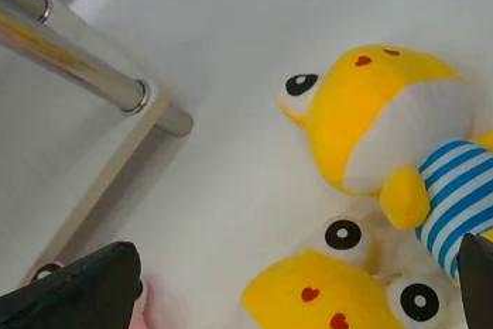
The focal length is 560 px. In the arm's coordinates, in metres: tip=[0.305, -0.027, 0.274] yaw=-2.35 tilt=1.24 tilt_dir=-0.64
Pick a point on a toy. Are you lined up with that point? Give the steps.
Toy: pixel (384, 119)
Going straight down, the gripper lands at: (448, 318)
Gap right in the picture: about -0.017 m
Gap up in the picture: about 0.111 m
Picture right, in the arm's axes = (cos(yaw), sin(yaw)) = (cos(-2.35), sin(-2.35)) = (-0.703, -0.711)
Picture up, in the arm's axes = (-sin(yaw), cos(yaw)) = (0.711, -0.703)
Move = gap right * picture right + gap up * picture up = -0.017 * (-0.703, -0.711) + 0.111 * (0.711, -0.703) = (0.091, -0.066) m
New position = tip + move = (0.305, -0.027) + (0.091, -0.066) = (0.396, -0.093) m
Distance to move = sqrt(0.091^2 + (-0.066)^2) = 0.112 m
Lined up (within 0.02 m)? 0.112 >= 0.02, so no
